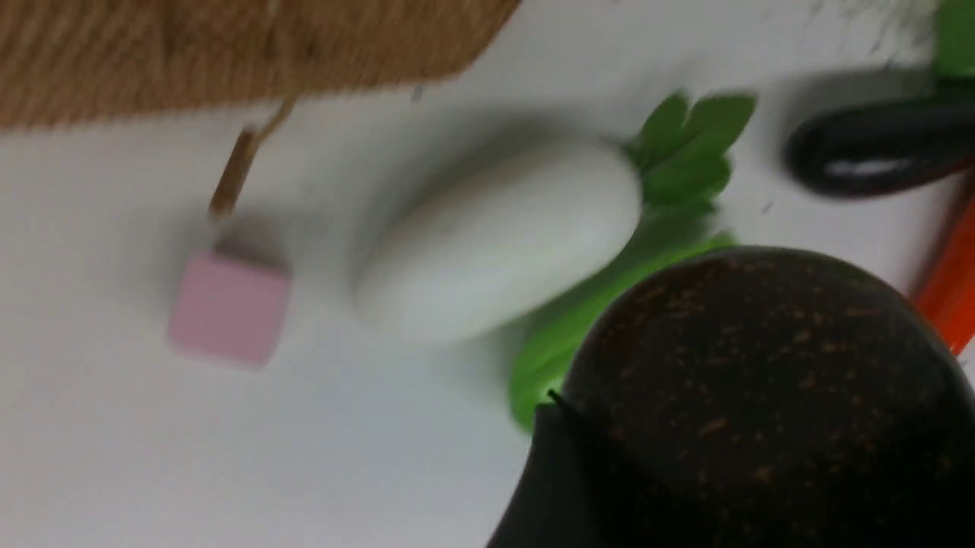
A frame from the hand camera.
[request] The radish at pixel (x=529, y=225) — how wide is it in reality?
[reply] 2.3 inches
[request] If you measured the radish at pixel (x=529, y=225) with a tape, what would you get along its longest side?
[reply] 5.3 inches
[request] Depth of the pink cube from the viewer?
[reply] 10.3 inches
